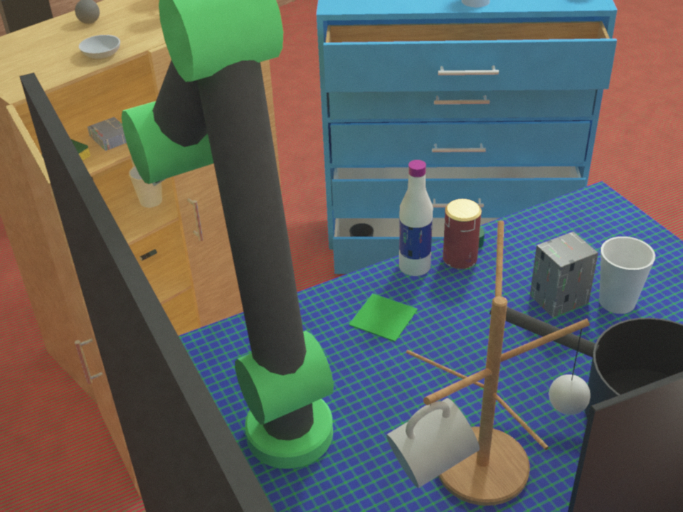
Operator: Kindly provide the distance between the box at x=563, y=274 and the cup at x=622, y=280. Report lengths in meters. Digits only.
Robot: 0.1
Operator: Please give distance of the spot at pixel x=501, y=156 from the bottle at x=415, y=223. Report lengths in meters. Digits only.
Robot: 1.1
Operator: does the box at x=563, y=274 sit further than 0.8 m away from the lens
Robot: yep
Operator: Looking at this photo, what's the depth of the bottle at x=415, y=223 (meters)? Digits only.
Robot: 1.6
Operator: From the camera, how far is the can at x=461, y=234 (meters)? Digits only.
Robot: 1.6
